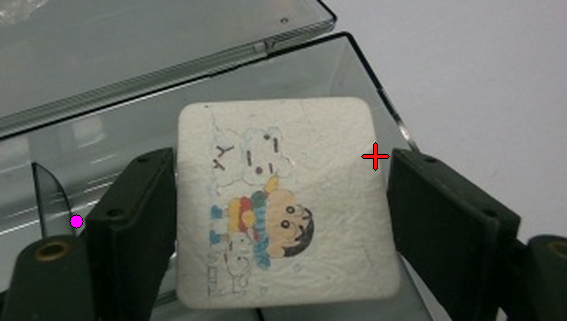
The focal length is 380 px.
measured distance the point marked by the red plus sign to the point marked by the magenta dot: 11.8 cm
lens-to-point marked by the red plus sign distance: 9.3 cm
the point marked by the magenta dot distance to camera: 14.3 cm
